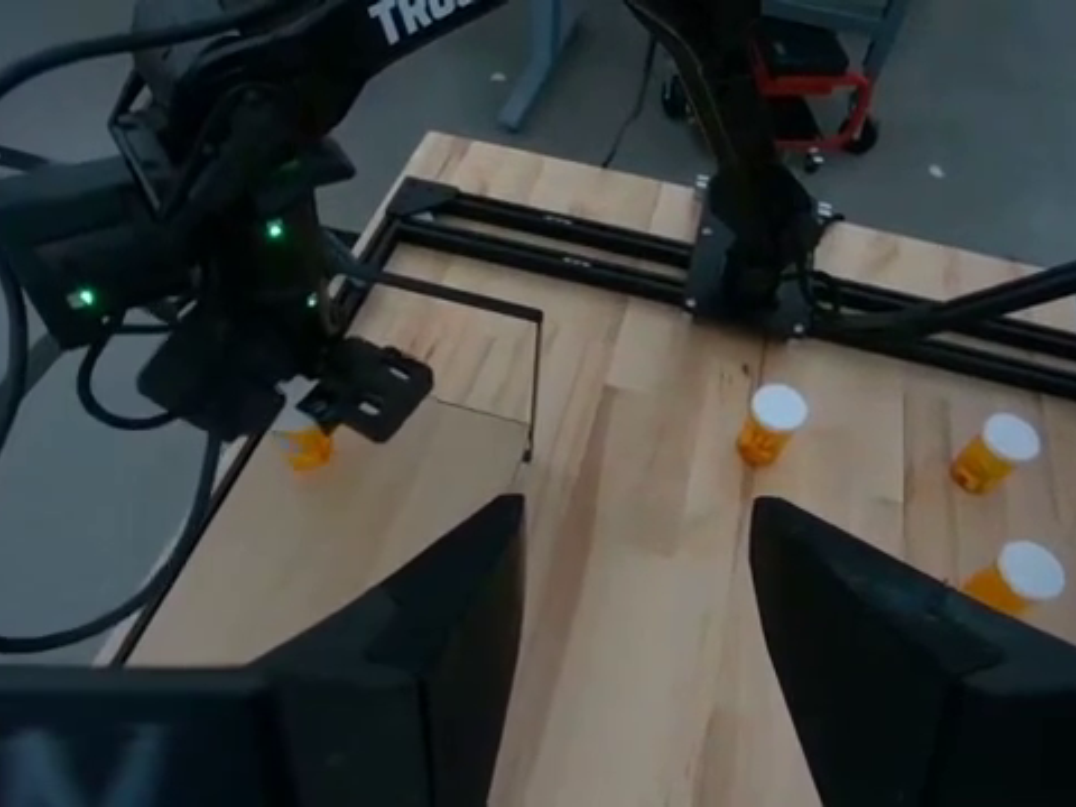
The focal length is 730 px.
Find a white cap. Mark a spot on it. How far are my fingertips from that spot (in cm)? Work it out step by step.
Where the fingertips would meet: pixel (652, 537), depth ≈ 11.0 cm
White cap: pixel (1032, 570), depth ≈ 52.4 cm
Forward = object depth - fingertip depth = 52.4 - 11.0 = 41.4 cm
Right of the fingertips ≈ 31.5 cm
Down from the fingertips ≈ 9.7 cm
Distance = √(forward² + right² + down²) = √(41.4² + 31.5² + 9.7²) = 52.9 cm
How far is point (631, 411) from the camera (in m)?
0.657
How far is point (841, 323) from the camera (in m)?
0.709
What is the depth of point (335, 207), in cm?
197.1
